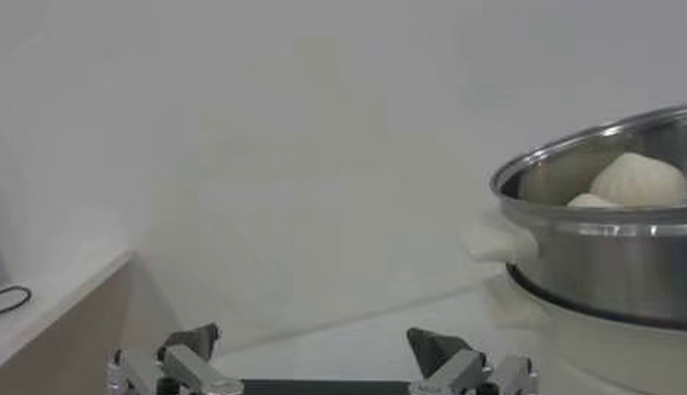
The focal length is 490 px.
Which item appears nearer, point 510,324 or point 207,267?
point 510,324

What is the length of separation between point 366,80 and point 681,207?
0.466 meters

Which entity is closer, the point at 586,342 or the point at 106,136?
the point at 586,342

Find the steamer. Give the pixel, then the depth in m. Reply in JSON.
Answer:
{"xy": [647, 261], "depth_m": 0.294}

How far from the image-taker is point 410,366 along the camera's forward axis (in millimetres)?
587

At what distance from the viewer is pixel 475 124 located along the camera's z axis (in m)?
0.693

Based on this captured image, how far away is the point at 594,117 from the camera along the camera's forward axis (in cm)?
68.0

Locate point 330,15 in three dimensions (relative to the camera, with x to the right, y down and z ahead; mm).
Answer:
(-19, -246, 668)

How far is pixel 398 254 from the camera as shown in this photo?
72.5 centimetres

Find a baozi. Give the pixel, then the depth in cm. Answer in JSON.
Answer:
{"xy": [634, 179], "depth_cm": 44.4}

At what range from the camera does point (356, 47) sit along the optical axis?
67.6cm

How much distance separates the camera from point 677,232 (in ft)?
0.914

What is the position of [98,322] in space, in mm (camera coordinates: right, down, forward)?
(-400, 202, 744)

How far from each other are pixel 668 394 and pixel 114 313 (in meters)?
0.716

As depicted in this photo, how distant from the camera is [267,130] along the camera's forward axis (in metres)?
0.696

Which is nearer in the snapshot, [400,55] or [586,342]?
[586,342]

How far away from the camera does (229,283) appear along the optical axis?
73.3cm

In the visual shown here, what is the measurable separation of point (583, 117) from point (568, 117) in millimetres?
18

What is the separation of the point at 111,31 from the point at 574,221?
2.114 feet
